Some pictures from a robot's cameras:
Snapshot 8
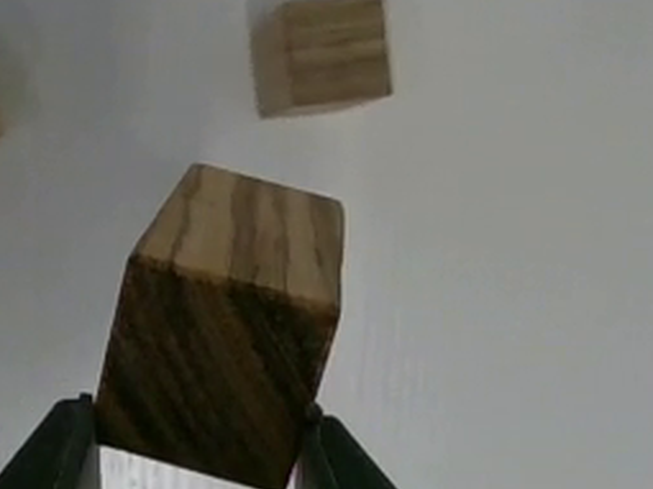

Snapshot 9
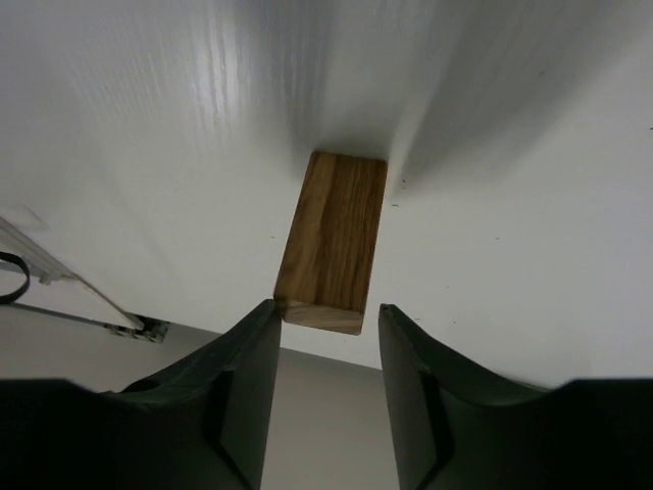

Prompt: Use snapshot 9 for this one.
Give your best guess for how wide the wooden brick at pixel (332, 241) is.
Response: Measured across, the wooden brick at pixel (332, 241) comes to 2.9 cm.

